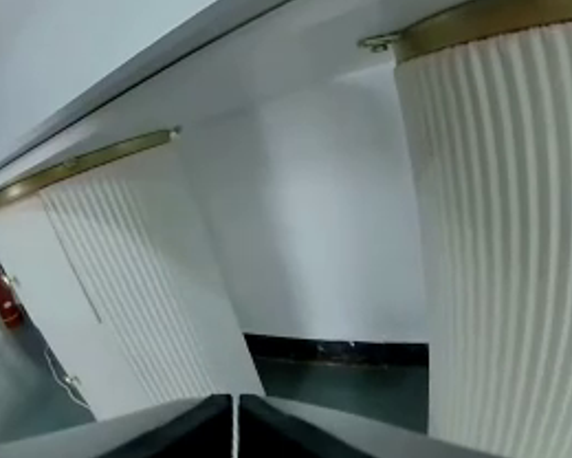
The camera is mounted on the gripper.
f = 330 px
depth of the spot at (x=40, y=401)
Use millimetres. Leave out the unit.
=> 978
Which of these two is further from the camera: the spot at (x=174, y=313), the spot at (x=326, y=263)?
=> spot at (x=326, y=263)
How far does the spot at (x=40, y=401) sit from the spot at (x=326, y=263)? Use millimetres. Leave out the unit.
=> 1190
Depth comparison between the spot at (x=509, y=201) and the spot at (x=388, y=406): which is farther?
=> spot at (x=388, y=406)
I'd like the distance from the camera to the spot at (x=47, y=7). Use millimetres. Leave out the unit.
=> 774
